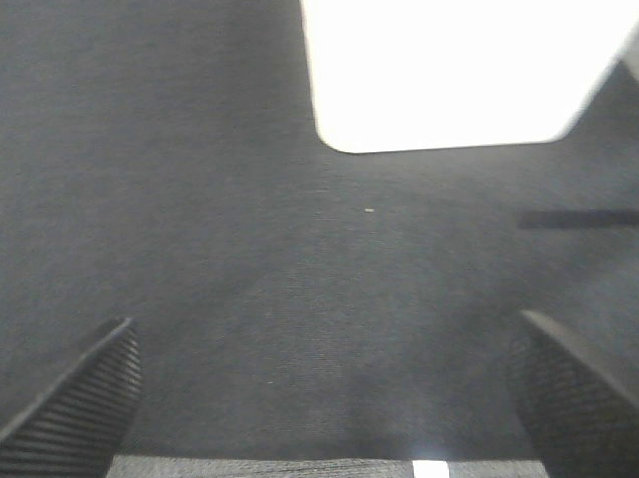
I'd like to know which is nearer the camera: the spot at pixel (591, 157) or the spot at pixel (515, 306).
spot at pixel (515, 306)
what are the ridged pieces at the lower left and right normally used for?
gripping objects
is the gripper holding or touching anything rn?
The gripper is open with nothing held between its fingers.
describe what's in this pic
A dark, mostly bare surface with part of a bright white object with rounded corners at the top, a dark strip at the right, and two ridged gripper fingers at the lower corners.
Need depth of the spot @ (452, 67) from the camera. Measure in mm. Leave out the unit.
368
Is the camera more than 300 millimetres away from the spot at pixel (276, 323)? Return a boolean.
True
